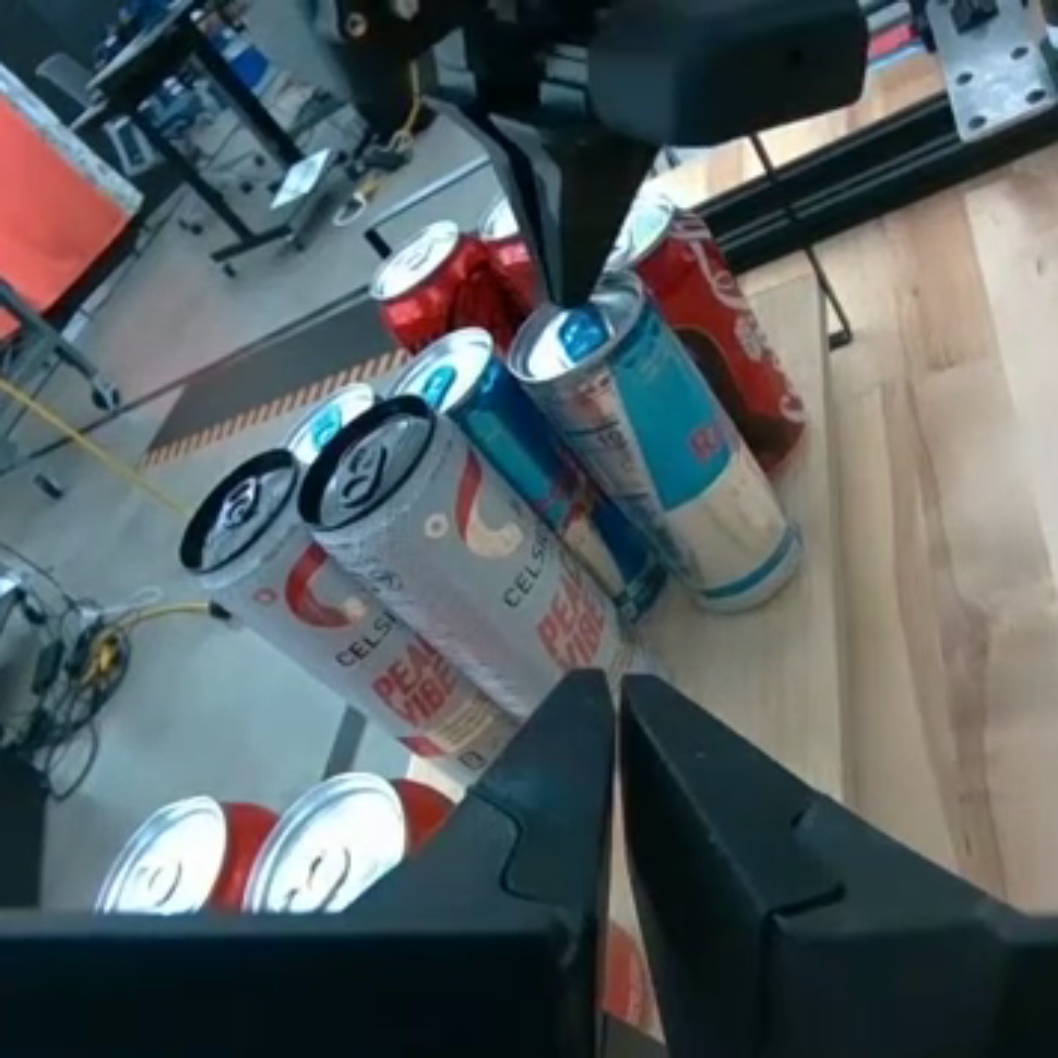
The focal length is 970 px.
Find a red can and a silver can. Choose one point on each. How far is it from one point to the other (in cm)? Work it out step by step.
Red can: pixel (667, 242), depth ≈ 35.1 cm
Silver can: pixel (414, 515), depth ≈ 28.3 cm
Gap in the image plane ≈ 13.2 cm
Depth gap = 35.1 − 28.3 = 6.8 cm
Straight-line distance = √(gap in the image plane² + depth gap²) = √(13.2² + 6.8²) = 14.8 cm
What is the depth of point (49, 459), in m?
4.325
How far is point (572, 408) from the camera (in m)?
0.321
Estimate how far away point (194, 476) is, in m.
3.193
